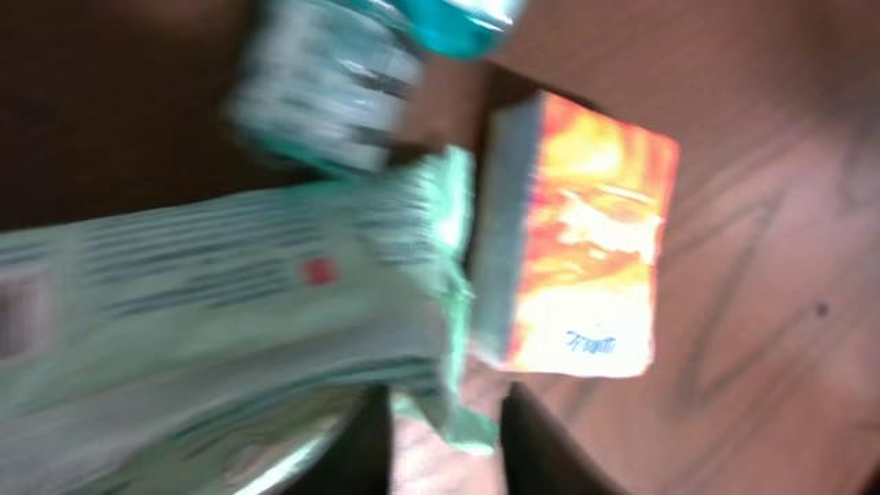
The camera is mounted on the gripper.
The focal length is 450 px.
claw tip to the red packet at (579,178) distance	6.7 cm
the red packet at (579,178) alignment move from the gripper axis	right: 3.6 cm and up: 3.7 cm
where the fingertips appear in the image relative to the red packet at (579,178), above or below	below
